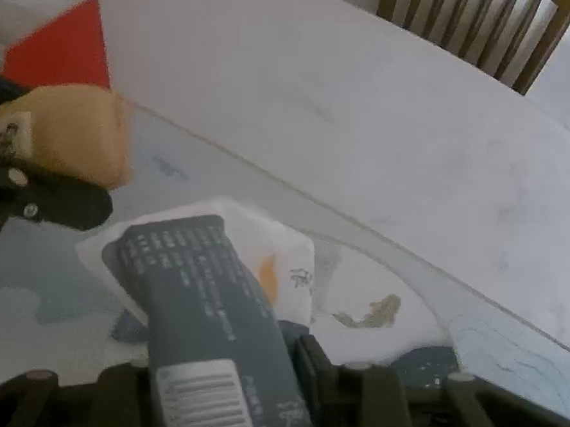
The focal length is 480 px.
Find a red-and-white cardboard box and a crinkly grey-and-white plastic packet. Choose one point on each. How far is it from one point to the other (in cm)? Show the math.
Red-and-white cardboard box: at (56, 50), depth ~ 31.9 cm
Crinkly grey-and-white plastic packet: at (210, 308), depth ~ 10.5 cm
Gap in the image plane ~ 20.4 cm
Depth gap = 31.9 - 10.5 = 21.4 cm
Total distance = sqrt(gap in the image plane**2 + depth gap**2) = sqrt(20.4**2 + 21.4**2) = 29.6 cm
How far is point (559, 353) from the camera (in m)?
0.315
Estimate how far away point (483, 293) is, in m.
0.339
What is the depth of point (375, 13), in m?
1.144
